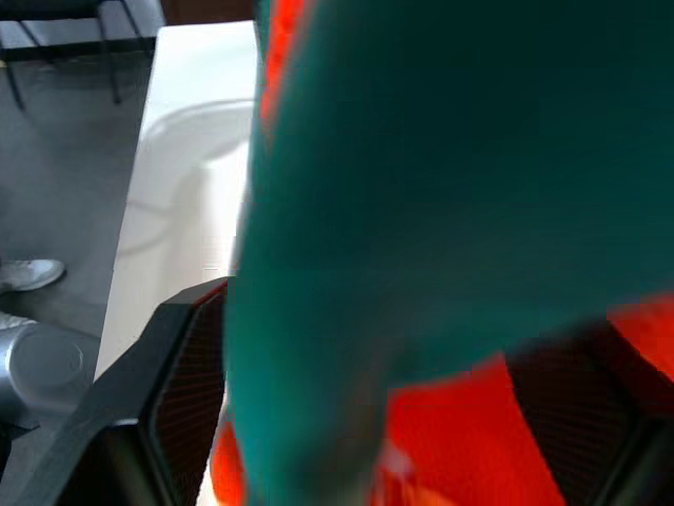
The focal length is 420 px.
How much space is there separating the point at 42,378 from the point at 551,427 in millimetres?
386

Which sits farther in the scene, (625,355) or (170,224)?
(170,224)

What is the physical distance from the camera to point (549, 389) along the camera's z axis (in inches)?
3.06

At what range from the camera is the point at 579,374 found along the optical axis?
70mm

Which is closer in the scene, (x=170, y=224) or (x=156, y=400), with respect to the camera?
(x=156, y=400)

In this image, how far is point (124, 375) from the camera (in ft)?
0.213

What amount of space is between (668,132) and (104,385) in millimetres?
86

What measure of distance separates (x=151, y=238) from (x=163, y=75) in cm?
24.9

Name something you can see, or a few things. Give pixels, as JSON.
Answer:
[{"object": "shoe", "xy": [26, 276]}]

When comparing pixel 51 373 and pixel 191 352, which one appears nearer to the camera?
pixel 191 352

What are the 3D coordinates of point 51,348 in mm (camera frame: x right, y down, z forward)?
(-240, 82, 352)

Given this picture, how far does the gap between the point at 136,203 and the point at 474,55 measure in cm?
35.0

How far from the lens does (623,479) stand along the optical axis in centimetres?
6.1

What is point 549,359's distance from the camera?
7.7 cm

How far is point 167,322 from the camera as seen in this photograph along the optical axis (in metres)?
0.074

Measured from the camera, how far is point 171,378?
6.3 centimetres

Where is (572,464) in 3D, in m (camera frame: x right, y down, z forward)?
(0.042, 0.037, 0.071)

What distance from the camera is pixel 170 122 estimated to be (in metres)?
0.420
